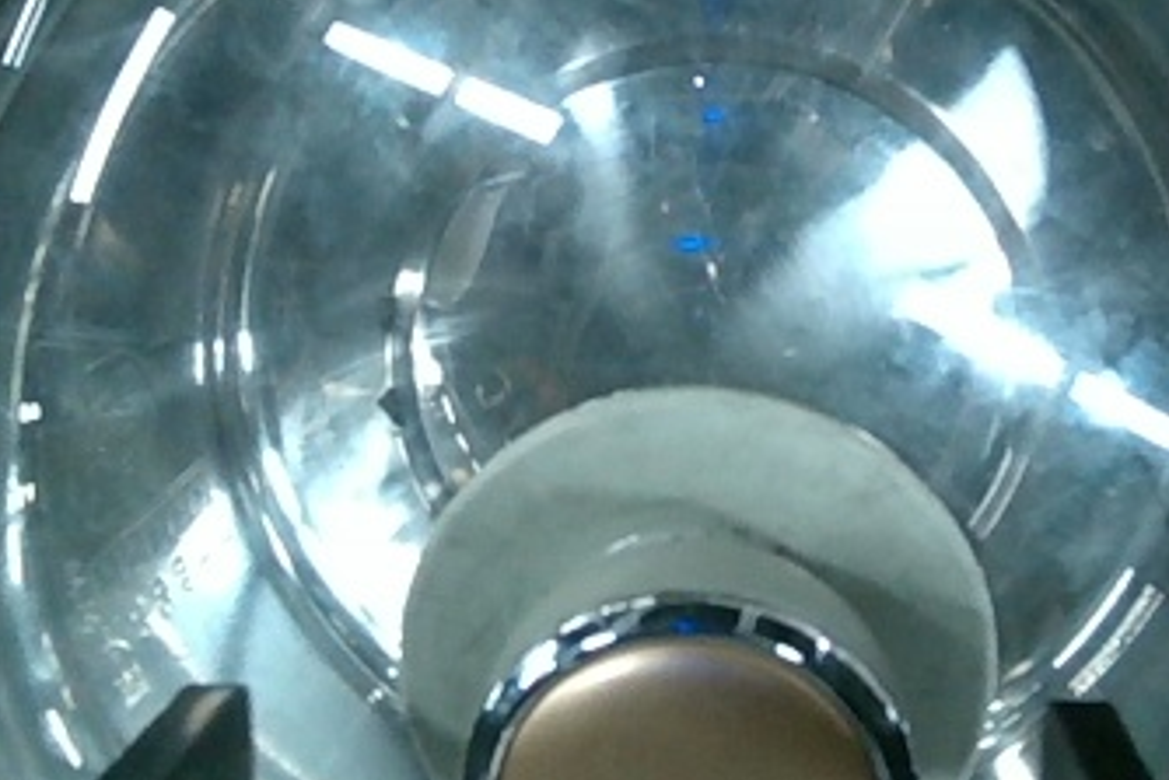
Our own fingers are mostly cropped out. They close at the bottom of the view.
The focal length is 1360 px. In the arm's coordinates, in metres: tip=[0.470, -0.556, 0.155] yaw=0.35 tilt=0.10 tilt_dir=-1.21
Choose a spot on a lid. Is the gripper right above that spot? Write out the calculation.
Lid: at (806, 19)
Spot straight below the gripper: (650, 772)
Error right in the picture ≈ 0.022 m
Error up in the picture ≈ 0.089 m
Picture right, in the arm's axes = (cos(yaw), sin(yaw)) = (cos(0.35), sin(0.35)) = (0.939, 0.343)
Picture up, in the arm's axes = (-sin(yaw), cos(yaw)) = (-0.343, 0.939)
Move = error right × picture right + error up × picture up = 0.022 × (0.939, 0.343) + 0.089 × (-0.343, 0.939) = (-0.010, 0.091) m
New position = tip + move = (0.470, -0.556) + (-0.010, 0.091) = (0.460, -0.465) m
Length of the move = √((-0.010)² + 0.091²) = 0.092 m
Lined up (within 0.02 m)? 0.092 ≥ 0.02, so no
